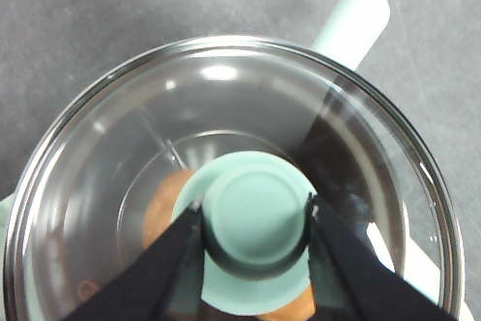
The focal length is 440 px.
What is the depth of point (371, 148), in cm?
18.3
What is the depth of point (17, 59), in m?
0.345
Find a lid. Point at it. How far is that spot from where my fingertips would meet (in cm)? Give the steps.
Where the fingertips would meet: pixel (259, 213), depth ≈ 12.3 cm
Lid: pixel (107, 174), depth ≈ 17.0 cm
Ahead = object depth − fingertip depth = 17.0 − 12.3 = 4.7 cm
Right of the fingertips ≈ -5.8 cm
Down from the fingertips ≈ -0.4 cm
Total distance = √(ahead² + right² + down²) = √(4.7² + (-5.8)² + (-0.4)²) = 7.5 cm
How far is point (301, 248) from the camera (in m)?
0.111
